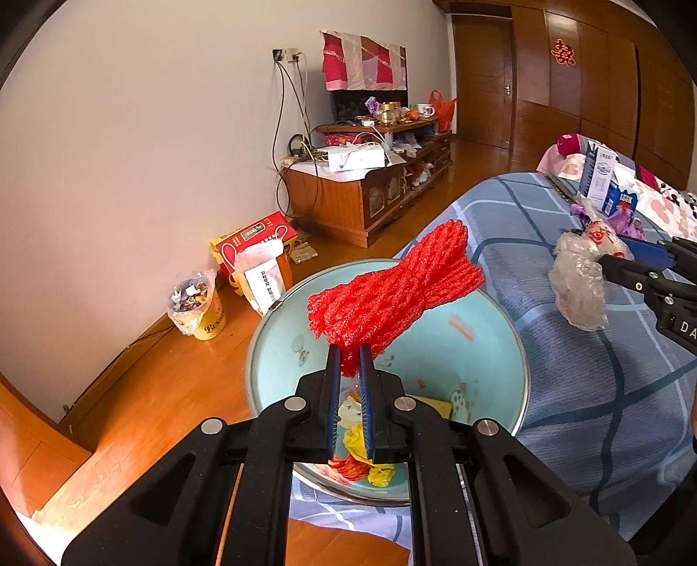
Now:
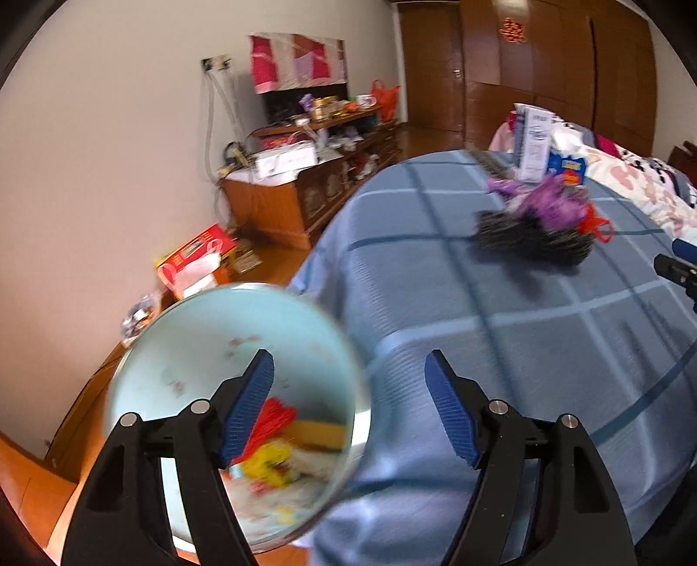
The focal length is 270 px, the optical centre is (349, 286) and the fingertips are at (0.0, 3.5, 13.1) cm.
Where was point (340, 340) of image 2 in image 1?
[499, 312]
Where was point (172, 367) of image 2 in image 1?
[303, 335]
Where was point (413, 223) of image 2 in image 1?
[522, 230]
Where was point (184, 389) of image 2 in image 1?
[307, 357]
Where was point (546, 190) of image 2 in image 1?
[620, 220]
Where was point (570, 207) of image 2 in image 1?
[636, 234]
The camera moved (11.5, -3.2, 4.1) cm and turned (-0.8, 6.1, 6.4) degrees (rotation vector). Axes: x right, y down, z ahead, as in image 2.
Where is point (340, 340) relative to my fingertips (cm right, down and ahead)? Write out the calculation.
Match in image 1: (499, 312)
Lens distortion: too large to triangulate
Estimated depth ≈ 18.4 cm
Right of the camera = (x − centre x) × depth / focal length = (340 − 349) × 18.4 / 270 = -0.6 cm
Down from the camera = (y − centre y) × depth / focal length = (340 − 286) × 18.4 / 270 = 3.7 cm
From the fingertips = (right, down, depth) − fingertips = (-0.6, 3.7, 18.4) − (0.0, 3.5, 13.1) = (-0.6, 0.2, 5.3) cm
Is that point where the fingertips would close? no
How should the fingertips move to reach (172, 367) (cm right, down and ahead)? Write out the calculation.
Match in image 1: (303, 335)
Lens distortion: too large to triangulate
Estimated depth ≈ 23.1 cm
Right of the camera ≈ -18.7 cm
Down from the camera ≈ 8.5 cm
From the fingertips = (right, down, depth) − fingertips = (-18.7, 8.5, 23.1) − (0.0, 3.5, 13.1) = (-18.7, 5.0, 10.0) cm
Is that point where the fingertips would close? no
